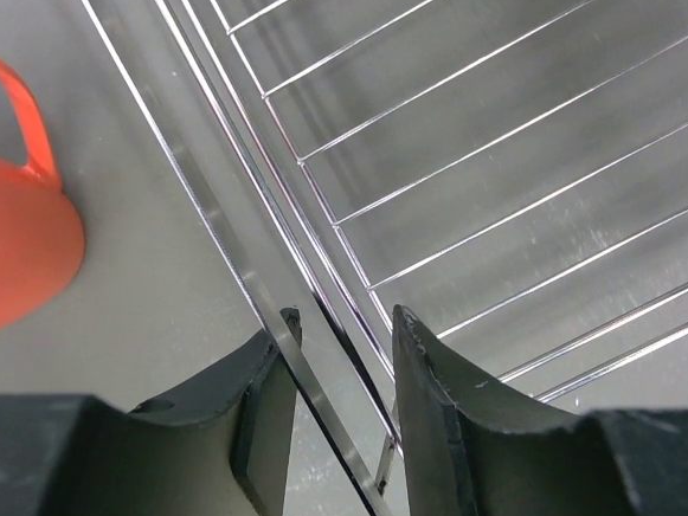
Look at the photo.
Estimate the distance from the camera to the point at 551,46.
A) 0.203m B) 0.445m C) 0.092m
A
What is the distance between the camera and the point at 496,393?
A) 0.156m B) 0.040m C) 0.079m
C
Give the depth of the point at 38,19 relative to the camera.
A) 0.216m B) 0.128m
A
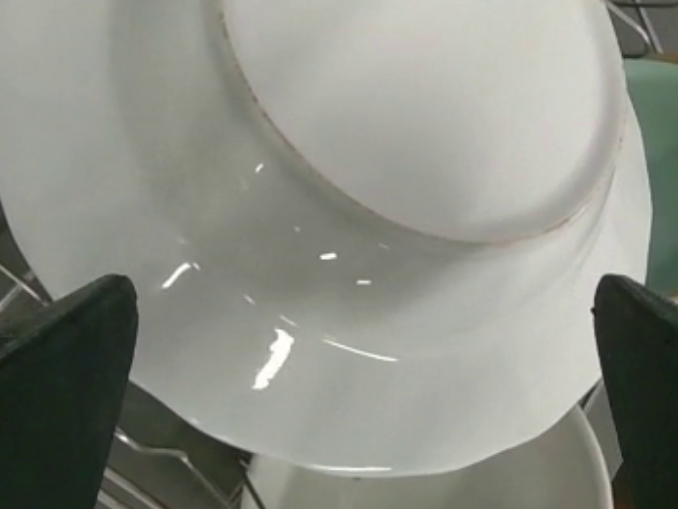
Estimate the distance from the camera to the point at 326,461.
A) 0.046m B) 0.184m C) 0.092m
B
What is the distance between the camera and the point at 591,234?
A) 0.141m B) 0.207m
B
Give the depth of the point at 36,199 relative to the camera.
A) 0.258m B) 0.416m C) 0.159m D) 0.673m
C
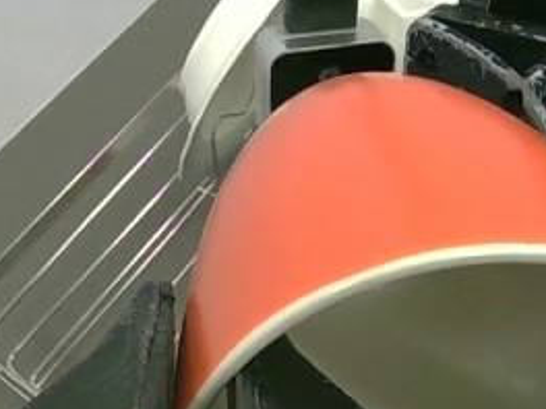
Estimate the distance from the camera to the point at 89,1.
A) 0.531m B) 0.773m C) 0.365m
B
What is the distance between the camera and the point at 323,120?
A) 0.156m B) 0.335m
A
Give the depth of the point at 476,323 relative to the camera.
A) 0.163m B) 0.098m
A
